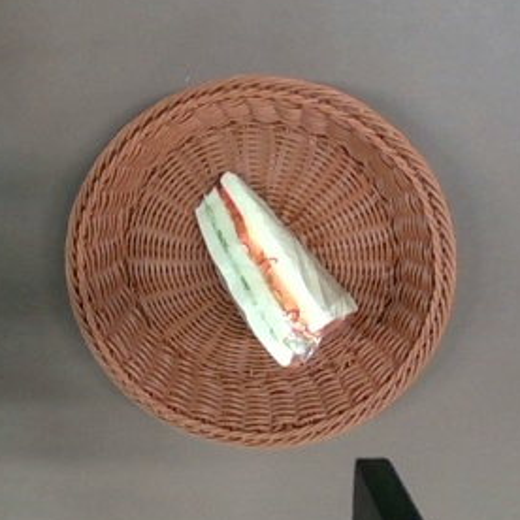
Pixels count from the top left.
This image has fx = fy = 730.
Which would leave less of the scene visible when the robot holds it up to its camera, the round reddish-brown basket @ (336, 172) or the plastic-wrapped triangular white-bread sandwich?
Answer: the round reddish-brown basket
After setting the jaws for the plastic-wrapped triangular white-bread sandwich and then reaching for the round reddish-brown basket @ (336, 172), is the jaw gap too wide or too narrow?
Answer: too narrow
